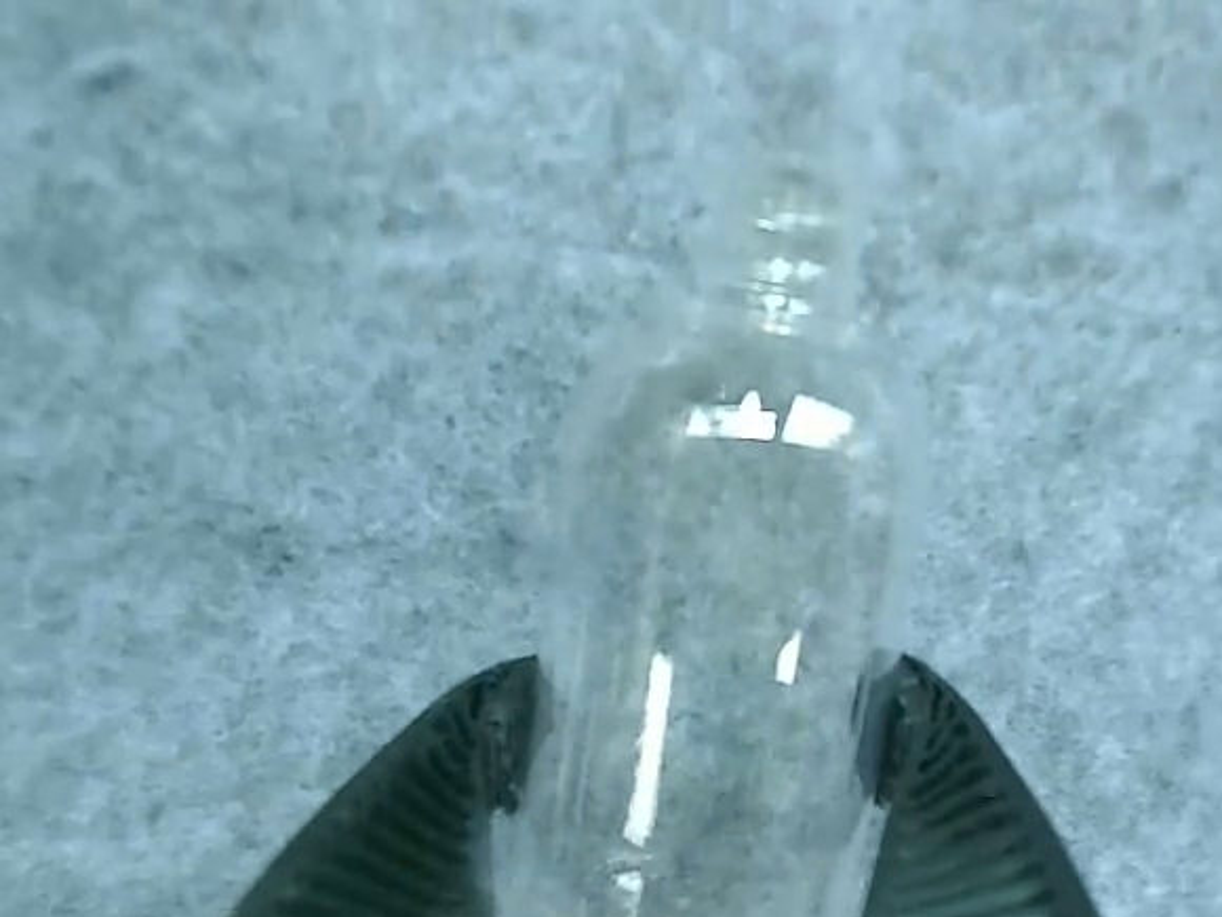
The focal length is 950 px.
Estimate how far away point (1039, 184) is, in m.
0.116
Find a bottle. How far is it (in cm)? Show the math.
Position in the image: (732, 504)
Edges: (552, 523), (903, 570)
Apparent size = sqrt((903 - 552)^2 + (570 - 523)^2) = 354 px
Actual size: about 4.5 cm
Distance from the camera = focal length * actual size / apparent size = 950 * 4.5 / 354 = 12.1 cm
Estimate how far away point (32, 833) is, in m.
0.126
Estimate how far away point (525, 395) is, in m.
0.117
